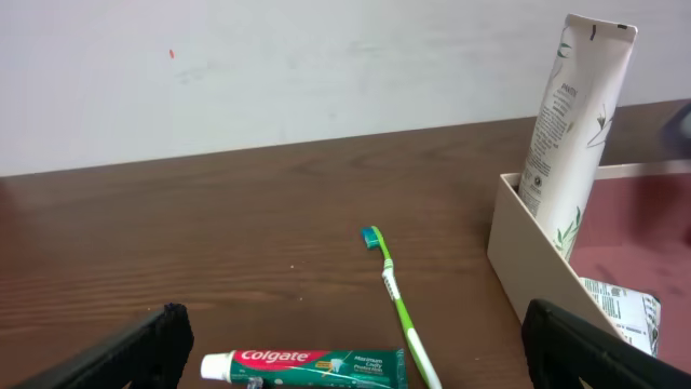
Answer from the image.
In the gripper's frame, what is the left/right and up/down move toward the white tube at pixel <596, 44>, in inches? 5.8 inches right and 2.4 inches up
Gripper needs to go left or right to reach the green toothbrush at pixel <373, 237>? right
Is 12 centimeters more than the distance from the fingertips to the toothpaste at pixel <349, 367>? no
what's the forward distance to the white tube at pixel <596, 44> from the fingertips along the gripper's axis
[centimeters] about 15.4 centimeters
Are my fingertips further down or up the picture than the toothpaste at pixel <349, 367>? up
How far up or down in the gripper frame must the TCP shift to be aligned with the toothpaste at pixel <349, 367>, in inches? 5.6 inches down
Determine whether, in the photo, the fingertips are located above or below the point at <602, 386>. above
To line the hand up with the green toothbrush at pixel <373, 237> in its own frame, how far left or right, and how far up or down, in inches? 1.0 inches right and 5.2 inches down
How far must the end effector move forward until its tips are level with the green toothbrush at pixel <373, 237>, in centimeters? about 24.7 centimeters
